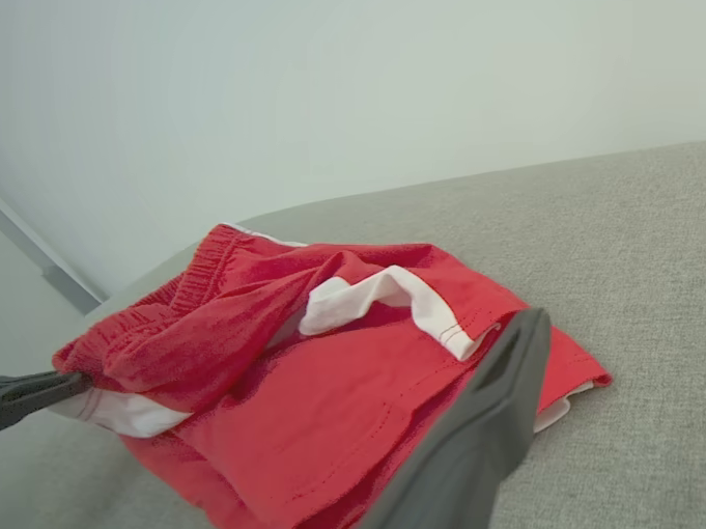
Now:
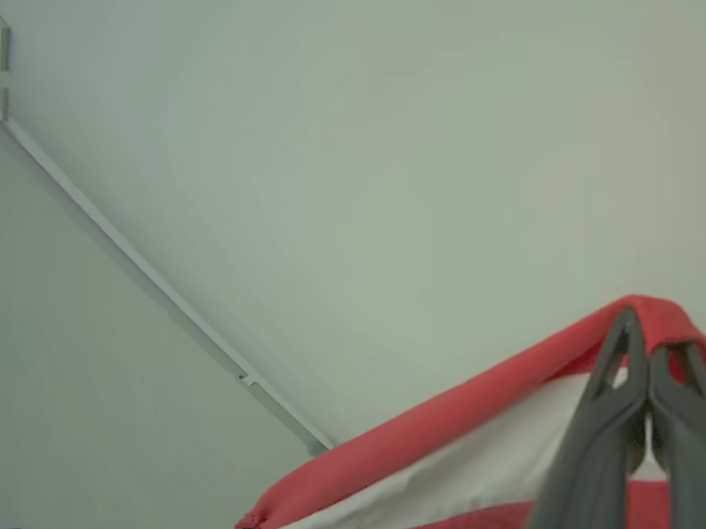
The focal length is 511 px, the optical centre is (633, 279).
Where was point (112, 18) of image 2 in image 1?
out of view
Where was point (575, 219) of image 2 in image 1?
out of view
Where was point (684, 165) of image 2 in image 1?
out of view
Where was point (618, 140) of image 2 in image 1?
out of view
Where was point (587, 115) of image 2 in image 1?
out of view
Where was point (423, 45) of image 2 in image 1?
out of view
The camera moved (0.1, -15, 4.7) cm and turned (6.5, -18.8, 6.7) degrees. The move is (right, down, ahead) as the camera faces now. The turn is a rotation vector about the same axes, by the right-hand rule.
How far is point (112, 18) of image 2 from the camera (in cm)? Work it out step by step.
In image 1: out of view, so can't triangulate
Depth by eye ≈ 54.2 cm
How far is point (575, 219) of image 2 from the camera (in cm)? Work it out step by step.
In image 1: out of view, so can't triangulate
Depth by eye ≈ 51.4 cm
